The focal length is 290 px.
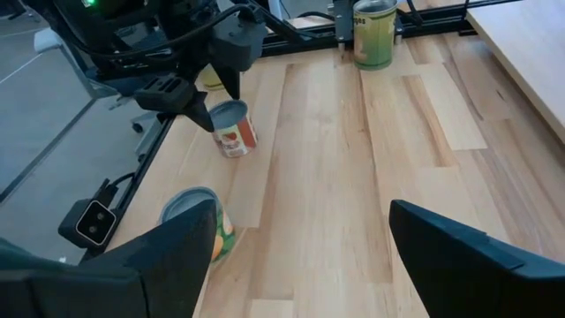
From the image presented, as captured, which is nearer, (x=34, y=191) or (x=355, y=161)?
(x=355, y=161)

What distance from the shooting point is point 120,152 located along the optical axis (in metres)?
1.86

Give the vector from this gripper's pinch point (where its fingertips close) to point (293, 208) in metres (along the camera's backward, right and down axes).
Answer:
(-0.233, 0.006, 0.038)

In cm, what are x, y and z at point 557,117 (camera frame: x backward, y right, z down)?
(-30.2, 29.4, -4.6)

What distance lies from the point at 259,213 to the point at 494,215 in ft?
0.82

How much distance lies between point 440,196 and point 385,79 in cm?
24.2

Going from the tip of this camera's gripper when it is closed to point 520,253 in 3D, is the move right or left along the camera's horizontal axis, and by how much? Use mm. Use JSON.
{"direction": "right", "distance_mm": 44}

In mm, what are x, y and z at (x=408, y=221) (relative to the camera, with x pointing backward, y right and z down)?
(-94, 42, 20)

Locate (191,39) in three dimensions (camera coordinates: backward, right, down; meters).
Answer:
(-0.293, -0.090, -0.125)

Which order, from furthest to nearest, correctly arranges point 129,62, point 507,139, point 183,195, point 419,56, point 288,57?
1. point 129,62
2. point 288,57
3. point 419,56
4. point 507,139
5. point 183,195

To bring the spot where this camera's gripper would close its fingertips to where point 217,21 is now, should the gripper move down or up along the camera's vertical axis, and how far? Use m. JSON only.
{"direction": "up", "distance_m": 0.157}

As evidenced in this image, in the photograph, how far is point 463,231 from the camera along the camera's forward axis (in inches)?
3.03

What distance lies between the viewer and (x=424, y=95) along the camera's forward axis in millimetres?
434

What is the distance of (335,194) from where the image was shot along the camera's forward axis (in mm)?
344

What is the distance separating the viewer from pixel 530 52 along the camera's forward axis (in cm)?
38.4

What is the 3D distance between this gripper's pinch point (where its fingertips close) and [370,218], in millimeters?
227

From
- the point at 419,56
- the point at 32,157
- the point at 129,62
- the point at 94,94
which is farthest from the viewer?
the point at 32,157

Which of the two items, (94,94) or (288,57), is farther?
(94,94)

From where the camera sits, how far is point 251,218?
1.129 ft

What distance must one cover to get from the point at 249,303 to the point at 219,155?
223 mm

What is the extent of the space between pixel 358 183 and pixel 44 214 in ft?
6.28

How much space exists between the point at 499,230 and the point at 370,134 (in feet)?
0.60

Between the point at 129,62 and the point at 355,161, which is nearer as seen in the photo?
the point at 355,161

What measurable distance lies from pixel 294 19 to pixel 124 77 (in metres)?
0.44

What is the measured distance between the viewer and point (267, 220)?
0.34 meters

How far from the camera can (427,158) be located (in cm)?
35.4

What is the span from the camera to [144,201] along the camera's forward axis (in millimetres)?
397
